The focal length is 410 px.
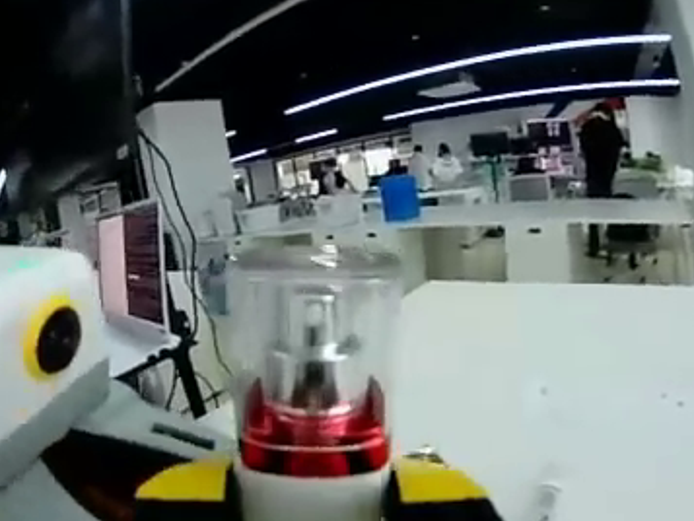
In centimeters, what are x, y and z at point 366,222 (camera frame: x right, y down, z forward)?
(15.5, -30.2, 323.7)

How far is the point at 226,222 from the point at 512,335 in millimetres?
3670

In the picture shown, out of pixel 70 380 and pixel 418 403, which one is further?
pixel 418 403

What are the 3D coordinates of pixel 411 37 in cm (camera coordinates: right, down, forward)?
(74.0, -244.9, 398.4)

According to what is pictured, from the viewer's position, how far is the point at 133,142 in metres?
0.446

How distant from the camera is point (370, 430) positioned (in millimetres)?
87

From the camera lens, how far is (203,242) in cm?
414.2

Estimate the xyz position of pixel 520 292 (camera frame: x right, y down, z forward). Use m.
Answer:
(0.464, 0.081, 1.023)

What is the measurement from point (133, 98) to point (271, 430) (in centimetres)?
50.6

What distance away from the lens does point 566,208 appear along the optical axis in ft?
8.378

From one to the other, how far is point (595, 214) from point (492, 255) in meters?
1.993

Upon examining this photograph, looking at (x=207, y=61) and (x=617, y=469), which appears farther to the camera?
(x=207, y=61)

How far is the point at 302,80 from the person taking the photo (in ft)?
16.509

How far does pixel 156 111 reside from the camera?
166.13 inches

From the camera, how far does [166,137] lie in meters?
4.295

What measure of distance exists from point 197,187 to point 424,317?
4.165m

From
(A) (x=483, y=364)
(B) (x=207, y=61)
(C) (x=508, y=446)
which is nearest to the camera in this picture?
(C) (x=508, y=446)

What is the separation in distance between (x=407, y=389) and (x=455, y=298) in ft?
1.587

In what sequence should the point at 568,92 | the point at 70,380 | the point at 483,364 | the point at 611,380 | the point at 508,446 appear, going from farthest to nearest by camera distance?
1. the point at 568,92
2. the point at 483,364
3. the point at 611,380
4. the point at 508,446
5. the point at 70,380

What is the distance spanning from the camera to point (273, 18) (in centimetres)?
316.7

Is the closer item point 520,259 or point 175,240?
point 520,259

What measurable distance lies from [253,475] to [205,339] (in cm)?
228.6

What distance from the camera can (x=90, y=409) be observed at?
0.406 ft
